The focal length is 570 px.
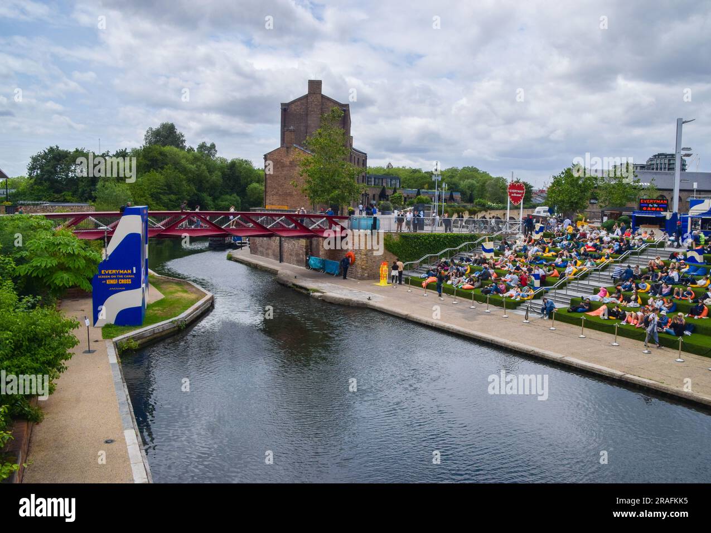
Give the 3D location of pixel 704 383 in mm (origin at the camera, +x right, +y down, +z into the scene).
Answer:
(9897, 3333, 16097)

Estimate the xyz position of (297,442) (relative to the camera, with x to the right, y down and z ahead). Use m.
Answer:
(-1.37, 4.15, 13.35)

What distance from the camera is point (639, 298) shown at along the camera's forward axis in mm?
23619

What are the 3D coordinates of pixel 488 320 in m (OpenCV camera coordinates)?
(5.83, 2.38, 24.77)

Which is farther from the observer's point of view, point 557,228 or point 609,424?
point 557,228

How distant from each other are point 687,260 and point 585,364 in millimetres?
12678

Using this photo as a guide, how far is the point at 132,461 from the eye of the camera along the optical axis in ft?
36.3

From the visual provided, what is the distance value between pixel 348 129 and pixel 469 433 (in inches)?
2148

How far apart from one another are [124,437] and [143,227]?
12953 millimetres

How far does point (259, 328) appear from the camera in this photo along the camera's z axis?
24.8 m

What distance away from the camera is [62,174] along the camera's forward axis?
73057 millimetres

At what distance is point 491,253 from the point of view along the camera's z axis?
35.7 m

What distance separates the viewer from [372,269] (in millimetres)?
37285

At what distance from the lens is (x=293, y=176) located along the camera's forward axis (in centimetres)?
5626

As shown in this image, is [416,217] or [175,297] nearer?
[175,297]

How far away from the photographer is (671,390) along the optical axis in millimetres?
15804

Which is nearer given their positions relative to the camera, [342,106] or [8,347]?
[8,347]

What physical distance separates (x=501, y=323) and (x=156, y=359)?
550 inches

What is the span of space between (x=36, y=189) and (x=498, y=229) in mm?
59284

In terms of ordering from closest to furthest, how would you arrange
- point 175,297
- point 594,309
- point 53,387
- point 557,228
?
point 53,387
point 594,309
point 175,297
point 557,228

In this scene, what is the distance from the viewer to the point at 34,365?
1184 cm

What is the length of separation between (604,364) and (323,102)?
5108 cm

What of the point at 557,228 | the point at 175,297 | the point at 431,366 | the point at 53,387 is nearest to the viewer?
the point at 53,387
